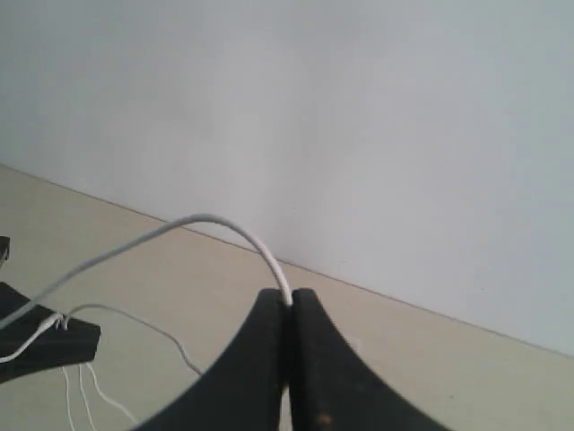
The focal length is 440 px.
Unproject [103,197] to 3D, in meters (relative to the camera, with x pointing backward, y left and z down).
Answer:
(-0.900, 0.369, -0.002)

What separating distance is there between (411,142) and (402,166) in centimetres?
4.0

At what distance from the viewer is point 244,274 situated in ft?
2.523

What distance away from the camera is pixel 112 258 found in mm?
774

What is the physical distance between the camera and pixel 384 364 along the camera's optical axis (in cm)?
64.5

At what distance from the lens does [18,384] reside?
1.894 ft

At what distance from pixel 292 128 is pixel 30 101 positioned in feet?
1.706

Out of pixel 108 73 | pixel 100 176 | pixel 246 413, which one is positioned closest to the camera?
pixel 246 413

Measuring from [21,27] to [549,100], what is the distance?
785 mm

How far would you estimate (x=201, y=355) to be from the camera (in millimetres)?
634

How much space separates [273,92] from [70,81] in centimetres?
37.8

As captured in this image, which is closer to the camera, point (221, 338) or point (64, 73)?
point (221, 338)

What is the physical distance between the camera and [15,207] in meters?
0.859

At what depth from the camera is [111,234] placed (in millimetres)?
823

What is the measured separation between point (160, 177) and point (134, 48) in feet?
0.756

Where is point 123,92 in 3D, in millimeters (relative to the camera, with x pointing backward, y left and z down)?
(-729, 266, -172)

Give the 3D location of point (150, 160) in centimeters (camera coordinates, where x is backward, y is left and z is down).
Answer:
(-79.0, 24.1, -6.7)

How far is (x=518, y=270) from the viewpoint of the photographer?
2.069 ft

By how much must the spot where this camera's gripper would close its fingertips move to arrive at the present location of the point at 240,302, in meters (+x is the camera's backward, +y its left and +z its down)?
(-0.597, 0.072, 0.137)

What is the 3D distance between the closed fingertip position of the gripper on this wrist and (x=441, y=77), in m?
0.479

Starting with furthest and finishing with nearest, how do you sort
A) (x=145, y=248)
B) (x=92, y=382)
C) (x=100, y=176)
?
1. (x=100, y=176)
2. (x=145, y=248)
3. (x=92, y=382)

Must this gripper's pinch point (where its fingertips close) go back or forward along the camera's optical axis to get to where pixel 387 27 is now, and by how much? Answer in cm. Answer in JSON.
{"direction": "forward", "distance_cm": 40.0}

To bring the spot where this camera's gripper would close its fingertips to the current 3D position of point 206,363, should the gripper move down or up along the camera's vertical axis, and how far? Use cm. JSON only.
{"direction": "down", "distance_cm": 20.0}

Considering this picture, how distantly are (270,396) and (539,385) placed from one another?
719mm

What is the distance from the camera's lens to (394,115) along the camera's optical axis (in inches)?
22.58

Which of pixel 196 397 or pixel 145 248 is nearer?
pixel 196 397
